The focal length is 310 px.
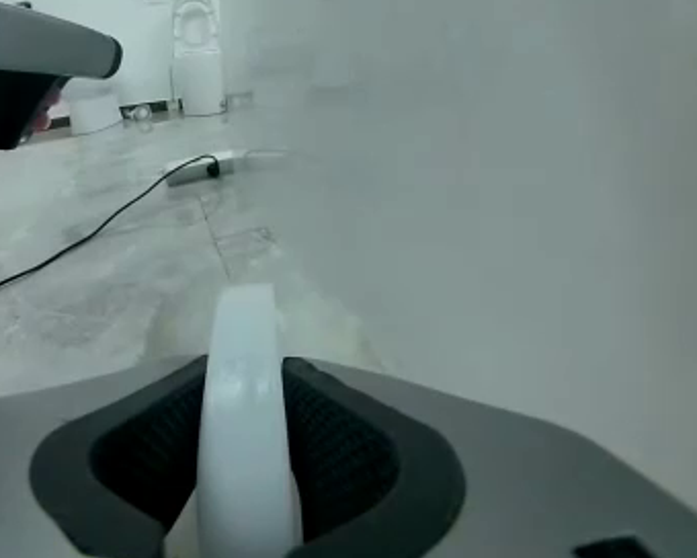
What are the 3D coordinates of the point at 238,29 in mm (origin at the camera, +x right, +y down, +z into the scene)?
(-162, -414, 390)

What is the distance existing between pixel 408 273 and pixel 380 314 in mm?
65

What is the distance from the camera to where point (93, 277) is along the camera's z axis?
350 mm

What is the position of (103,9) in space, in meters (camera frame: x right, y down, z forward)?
(-1.824, -2.099, 1.330)

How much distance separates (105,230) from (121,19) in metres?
2.556

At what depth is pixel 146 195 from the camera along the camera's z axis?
594 millimetres

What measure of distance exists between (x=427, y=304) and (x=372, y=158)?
0.124 m

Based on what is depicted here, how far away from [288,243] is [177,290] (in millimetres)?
174

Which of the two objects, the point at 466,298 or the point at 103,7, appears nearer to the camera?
the point at 466,298

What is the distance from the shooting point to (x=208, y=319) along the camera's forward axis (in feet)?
1.108

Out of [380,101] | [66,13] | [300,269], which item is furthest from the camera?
[66,13]

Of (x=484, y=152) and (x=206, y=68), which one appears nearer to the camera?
(x=484, y=152)

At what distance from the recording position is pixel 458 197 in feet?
0.642

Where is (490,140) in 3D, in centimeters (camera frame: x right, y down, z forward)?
(8.2, -7.1, 16.2)

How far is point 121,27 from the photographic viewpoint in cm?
150.3

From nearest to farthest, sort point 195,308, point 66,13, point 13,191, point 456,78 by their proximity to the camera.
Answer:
point 456,78, point 195,308, point 13,191, point 66,13

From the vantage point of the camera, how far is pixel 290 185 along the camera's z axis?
398mm

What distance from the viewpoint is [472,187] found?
18.4 cm

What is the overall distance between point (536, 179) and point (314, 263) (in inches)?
11.19

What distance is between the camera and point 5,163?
2.588ft

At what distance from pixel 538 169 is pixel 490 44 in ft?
0.221

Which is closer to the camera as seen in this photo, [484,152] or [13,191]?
[484,152]

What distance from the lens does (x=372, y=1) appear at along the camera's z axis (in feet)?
0.576
